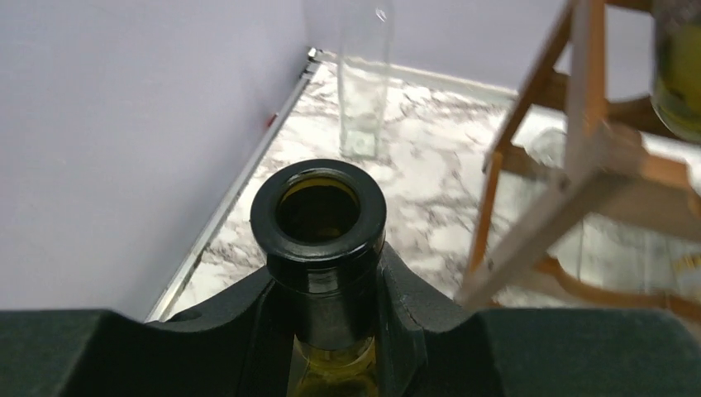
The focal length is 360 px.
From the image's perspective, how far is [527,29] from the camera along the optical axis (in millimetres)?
482

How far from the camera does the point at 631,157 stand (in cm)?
14.6

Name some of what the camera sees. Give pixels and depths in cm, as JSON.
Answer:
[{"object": "dark green wine bottle", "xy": [319, 217], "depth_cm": 9.7}]

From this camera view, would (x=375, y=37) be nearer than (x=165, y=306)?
Yes

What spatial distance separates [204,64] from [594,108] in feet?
1.189

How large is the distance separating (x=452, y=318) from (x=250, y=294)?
4.8 cm

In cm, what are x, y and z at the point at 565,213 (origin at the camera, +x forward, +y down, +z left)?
(17.8, 0.5, -10.6)

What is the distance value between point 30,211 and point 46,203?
0.42 inches

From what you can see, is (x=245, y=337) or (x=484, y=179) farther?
(x=484, y=179)

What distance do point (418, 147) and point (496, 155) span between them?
106mm

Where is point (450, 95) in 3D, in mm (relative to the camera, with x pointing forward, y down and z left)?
(550, -165, -149)

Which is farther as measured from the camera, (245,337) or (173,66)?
(173,66)

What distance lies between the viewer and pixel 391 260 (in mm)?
117

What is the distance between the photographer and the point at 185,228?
42.4 cm

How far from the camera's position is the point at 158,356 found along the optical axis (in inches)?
1.77

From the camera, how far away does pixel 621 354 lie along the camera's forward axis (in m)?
0.032

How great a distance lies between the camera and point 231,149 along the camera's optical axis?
0.481 meters

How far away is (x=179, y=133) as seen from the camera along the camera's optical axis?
37.7 centimetres
